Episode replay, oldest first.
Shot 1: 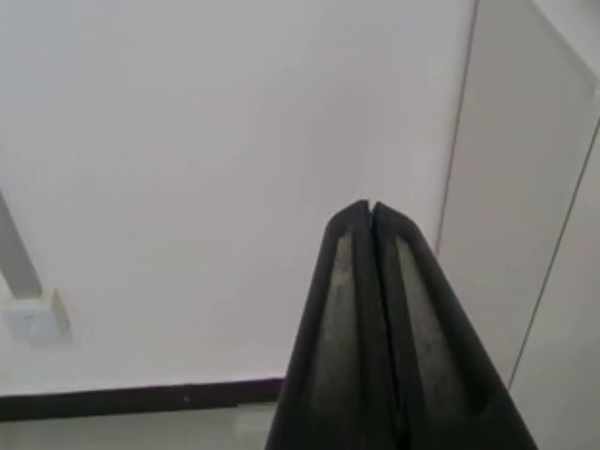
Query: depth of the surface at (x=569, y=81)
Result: Approximately 407 millimetres
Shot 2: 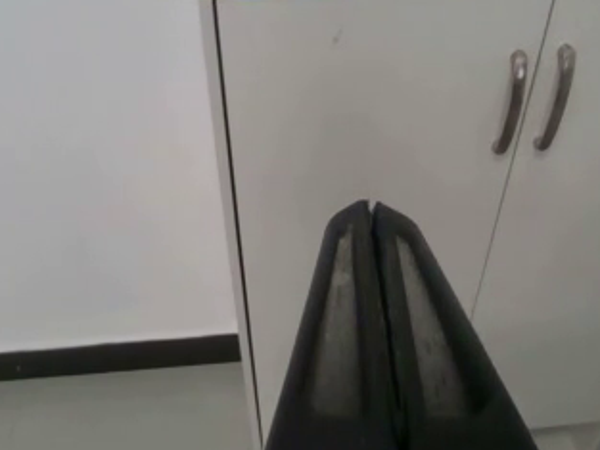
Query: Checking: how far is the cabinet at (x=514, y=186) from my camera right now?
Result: Approximately 503 millimetres
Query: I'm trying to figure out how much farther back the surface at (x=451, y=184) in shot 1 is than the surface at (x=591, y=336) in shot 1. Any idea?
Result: Approximately 198 millimetres
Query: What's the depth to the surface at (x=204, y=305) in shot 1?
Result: Approximately 833 millimetres
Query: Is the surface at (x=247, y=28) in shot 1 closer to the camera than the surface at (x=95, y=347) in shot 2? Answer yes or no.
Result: Yes
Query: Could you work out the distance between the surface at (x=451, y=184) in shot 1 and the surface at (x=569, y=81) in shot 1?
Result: Approximately 303 millimetres
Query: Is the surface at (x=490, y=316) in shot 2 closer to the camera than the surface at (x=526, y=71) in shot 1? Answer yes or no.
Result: No
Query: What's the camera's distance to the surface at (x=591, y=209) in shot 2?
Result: Approximately 535 millimetres
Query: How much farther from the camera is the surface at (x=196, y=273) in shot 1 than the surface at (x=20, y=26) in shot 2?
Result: 154 millimetres
